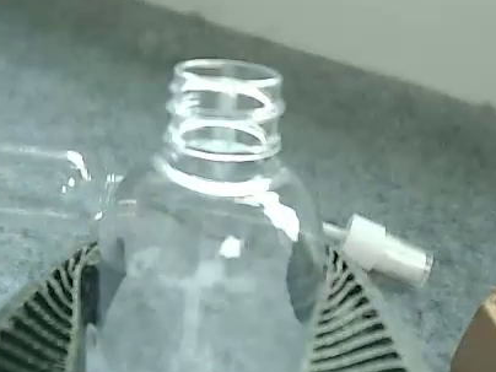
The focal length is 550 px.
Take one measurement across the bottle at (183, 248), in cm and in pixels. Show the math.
Physical size ≈ 4.1 cm
Opposite edges: (99, 244), (322, 255)
Size in the image = sqrt((322 - 99)^2 + (255 - 244)^2) = 223 px
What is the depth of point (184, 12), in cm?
50.5
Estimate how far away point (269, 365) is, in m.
0.095
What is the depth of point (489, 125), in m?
0.396
